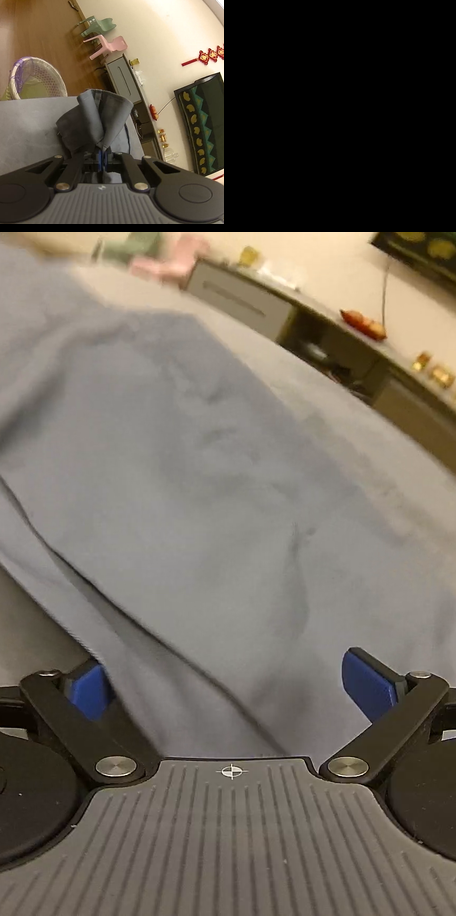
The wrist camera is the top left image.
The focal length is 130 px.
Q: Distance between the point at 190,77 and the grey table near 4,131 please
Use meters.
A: From the point at 190,77 to the grey table near 4,131 it is 2.06 meters.
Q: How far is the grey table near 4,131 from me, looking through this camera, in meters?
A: The grey table near 4,131 has a depth from the camera of 0.13 meters.
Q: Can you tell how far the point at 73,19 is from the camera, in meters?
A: From where the picture was taken, the point at 73,19 is about 1.65 meters away.
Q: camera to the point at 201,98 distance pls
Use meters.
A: Relative to the camera, the point at 201,98 sits at a depth of 1.54 meters.
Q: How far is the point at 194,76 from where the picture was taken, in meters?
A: The z-distance from the camera to the point at 194,76 is 1.62 meters.
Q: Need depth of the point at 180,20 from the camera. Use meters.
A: The depth of the point at 180,20 is 1.54 meters.
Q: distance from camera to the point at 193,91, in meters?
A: The camera sees the point at 193,91 at a depth of 1.57 meters.
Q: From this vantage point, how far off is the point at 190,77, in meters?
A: The point at 190,77 appears at a camera distance of 1.65 meters.
